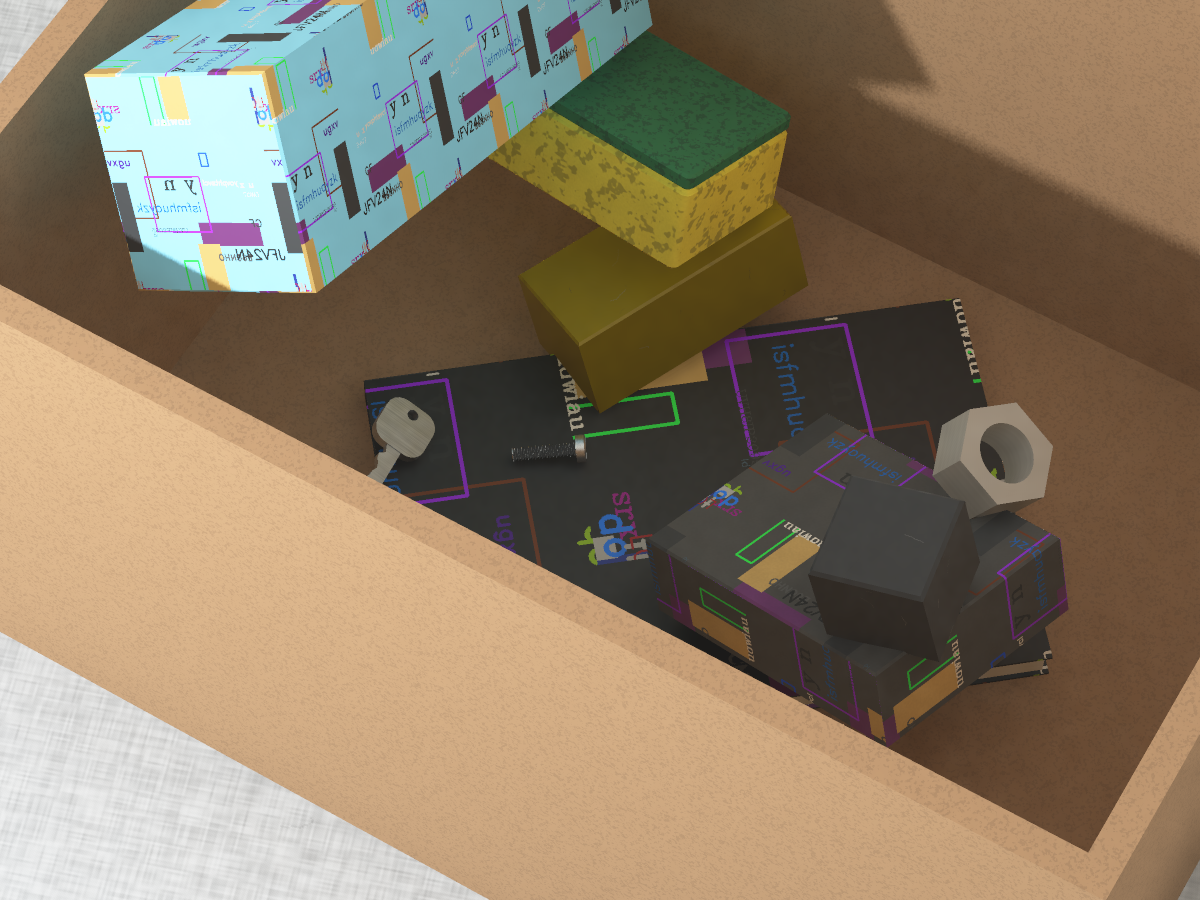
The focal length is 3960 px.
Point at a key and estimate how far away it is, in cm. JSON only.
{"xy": [399, 435], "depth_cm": 134.0}
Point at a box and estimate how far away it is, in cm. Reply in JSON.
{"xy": [772, 607], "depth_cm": 125.0}
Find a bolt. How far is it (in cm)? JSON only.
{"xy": [554, 451], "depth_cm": 134.2}
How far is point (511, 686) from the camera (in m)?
1.14
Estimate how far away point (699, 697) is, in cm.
107.8
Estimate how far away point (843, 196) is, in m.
1.40
